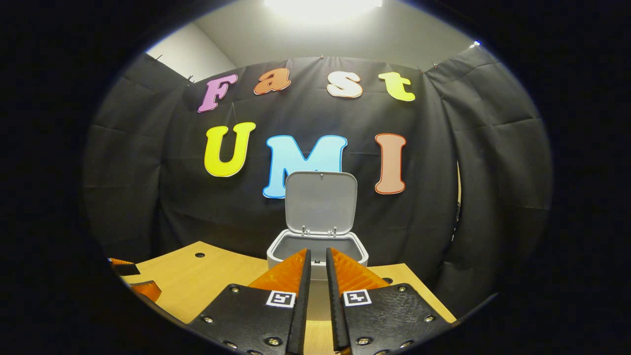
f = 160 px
How far from the camera would you say the surface at (405, 216) is? No need to be exact.
638 millimetres.
How far from the camera would you say the surface at (345, 198) is? No need to be exact.
406 millimetres.
How far from the camera would you say the surface at (322, 131) is? No need to be exact.
639 millimetres.
How far from the camera would you say the surface at (425, 133) is? No need to be exact.
606 millimetres.
How far from the camera would you say the surface at (296, 286) is? No need to be exact.
77 millimetres.
